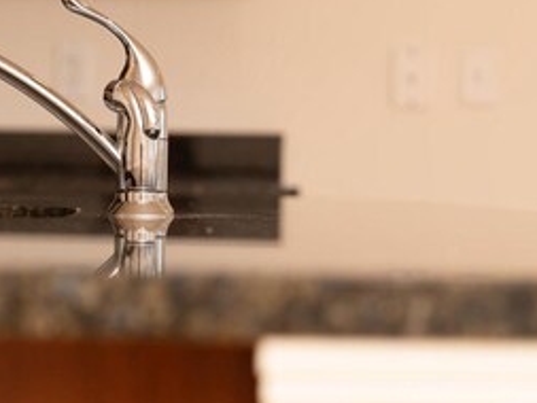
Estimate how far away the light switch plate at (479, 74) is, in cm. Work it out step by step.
Edge pixels: (479, 47), (479, 108)
True size ≈ 12.4 cm
Size in pixels = 108 − 47 = 61 px
Focal length ≈ 1450 px
Distance = focal length × true size / size in pixels = 1450 × 12.4 / 61 = 294.8 cm
